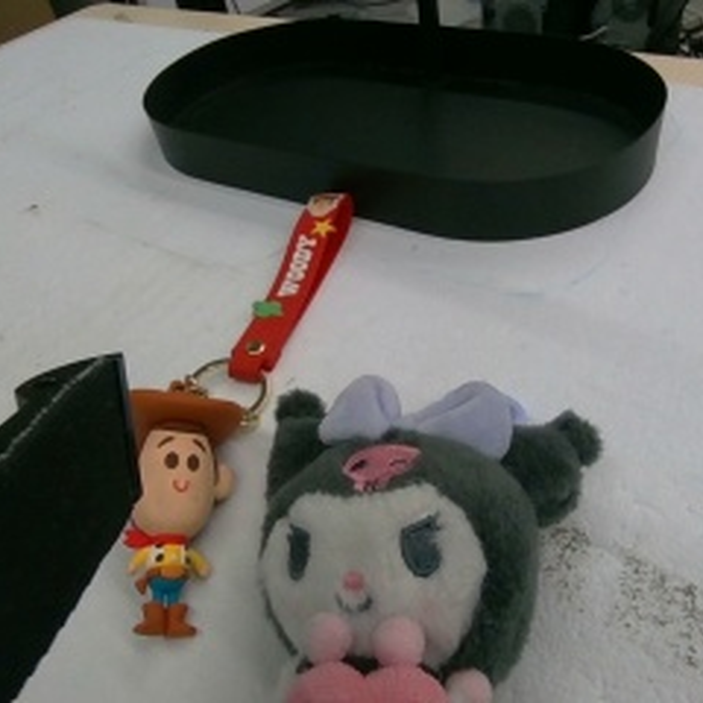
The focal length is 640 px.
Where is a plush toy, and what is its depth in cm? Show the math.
Position in the image: (414, 496)
Edges: (265, 536), (537, 551)
Size in pixels = √((537 − 265)² + (551 − 536)²) = 272 px
Actual size ≈ 6.0 cm
Depth = focal length × actual size ÷ size in pixels = 640 × 6.0 ÷ 272 = 14.1 cm
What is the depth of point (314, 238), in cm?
27.7
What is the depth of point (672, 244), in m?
0.26
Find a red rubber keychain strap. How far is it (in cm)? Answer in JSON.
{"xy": [323, 224], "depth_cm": 28.1}
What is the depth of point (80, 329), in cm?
26.8
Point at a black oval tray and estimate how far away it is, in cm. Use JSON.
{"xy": [478, 130], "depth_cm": 34.5}
